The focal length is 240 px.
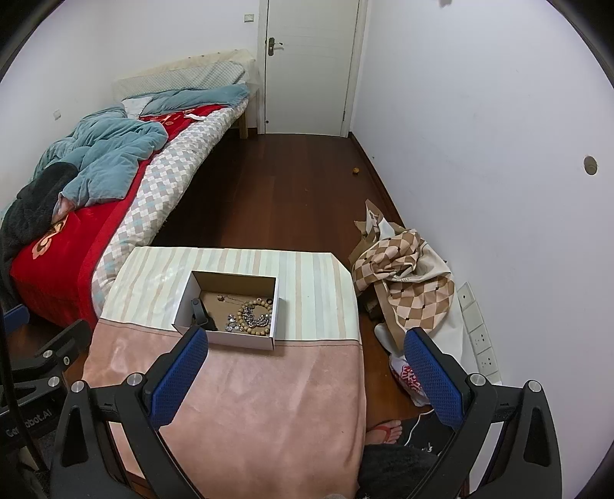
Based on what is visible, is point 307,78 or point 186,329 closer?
point 186,329

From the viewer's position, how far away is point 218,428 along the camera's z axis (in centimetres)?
30.9

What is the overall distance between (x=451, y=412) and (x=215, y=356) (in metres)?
0.420

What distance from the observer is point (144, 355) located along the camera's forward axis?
1.210 feet

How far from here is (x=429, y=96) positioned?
0.805 metres

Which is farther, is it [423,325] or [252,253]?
[423,325]

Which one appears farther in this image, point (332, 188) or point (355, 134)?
point (355, 134)

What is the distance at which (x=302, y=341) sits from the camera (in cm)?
43.2

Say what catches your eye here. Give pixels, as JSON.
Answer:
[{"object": "fine chain", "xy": [226, 298]}]

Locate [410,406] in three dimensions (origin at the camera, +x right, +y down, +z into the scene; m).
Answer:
(0.397, 0.548, 0.706)

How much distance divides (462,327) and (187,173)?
1.219 m

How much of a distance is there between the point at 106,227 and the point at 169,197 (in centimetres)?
26.0

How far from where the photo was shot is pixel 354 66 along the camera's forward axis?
161.5 cm

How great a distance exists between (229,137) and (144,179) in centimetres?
168.6

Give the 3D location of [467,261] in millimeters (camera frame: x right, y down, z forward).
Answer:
(595, 4, 726)

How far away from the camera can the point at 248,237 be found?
121.5 cm

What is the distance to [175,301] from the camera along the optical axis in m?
0.458

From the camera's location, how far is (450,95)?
656 mm
